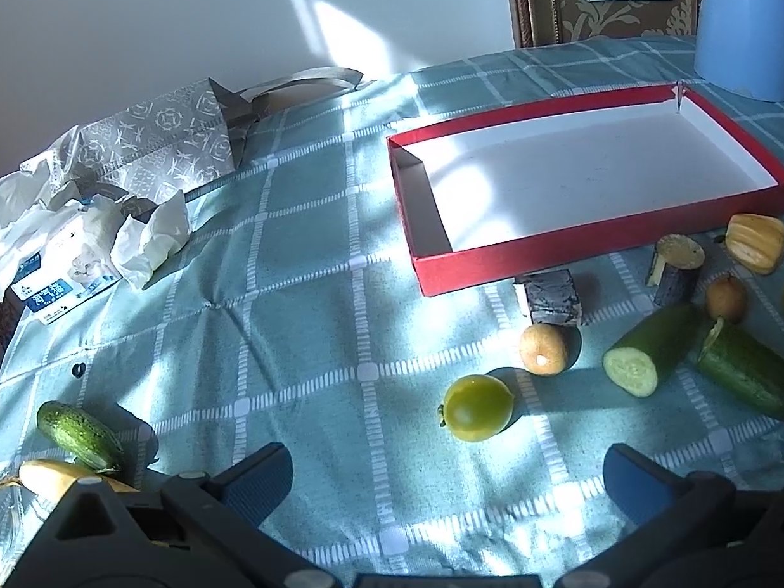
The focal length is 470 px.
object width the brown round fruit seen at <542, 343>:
2.6 cm.
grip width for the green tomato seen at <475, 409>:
3.5 cm.
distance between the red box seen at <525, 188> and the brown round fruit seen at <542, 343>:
17.2 cm.
